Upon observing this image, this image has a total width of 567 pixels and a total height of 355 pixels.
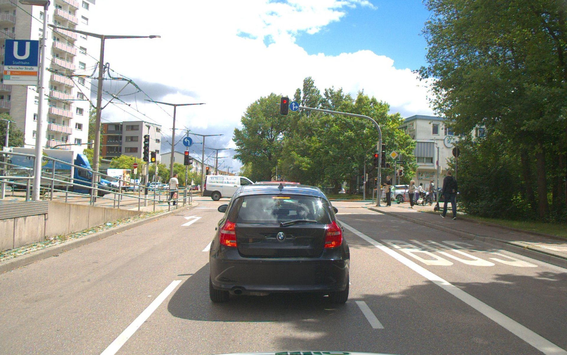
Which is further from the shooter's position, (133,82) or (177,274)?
(133,82)

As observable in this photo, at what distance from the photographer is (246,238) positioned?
17.8 ft

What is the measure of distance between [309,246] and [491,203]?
55.4ft

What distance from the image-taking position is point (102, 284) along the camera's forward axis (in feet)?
22.0

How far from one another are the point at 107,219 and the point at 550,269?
11197mm

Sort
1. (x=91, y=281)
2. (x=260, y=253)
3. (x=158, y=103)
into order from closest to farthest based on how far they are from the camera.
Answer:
(x=260, y=253) < (x=91, y=281) < (x=158, y=103)

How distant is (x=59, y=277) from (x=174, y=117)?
4694 cm

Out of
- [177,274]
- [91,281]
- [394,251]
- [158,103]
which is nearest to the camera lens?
[91,281]

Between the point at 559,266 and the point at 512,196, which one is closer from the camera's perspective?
the point at 559,266

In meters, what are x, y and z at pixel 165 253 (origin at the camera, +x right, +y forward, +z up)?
(-2.48, 9.66, -1.51)

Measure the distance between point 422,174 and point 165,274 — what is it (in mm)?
59707

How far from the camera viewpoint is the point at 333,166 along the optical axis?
2586 inches

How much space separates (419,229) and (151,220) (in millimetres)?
9050

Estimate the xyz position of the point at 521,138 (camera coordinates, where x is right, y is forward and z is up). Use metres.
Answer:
(9.57, 19.60, 1.41)

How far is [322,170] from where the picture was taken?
67537 millimetres

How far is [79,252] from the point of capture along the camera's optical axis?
9541 mm

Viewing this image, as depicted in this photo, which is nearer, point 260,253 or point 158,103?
point 260,253

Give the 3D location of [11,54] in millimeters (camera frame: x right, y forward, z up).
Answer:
(-5783, 9953, 2375)

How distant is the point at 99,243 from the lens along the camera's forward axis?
11033 mm

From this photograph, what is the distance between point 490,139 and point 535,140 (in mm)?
1982

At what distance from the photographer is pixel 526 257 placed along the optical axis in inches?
396

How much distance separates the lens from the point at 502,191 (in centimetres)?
2022

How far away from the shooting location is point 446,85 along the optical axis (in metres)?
16.3
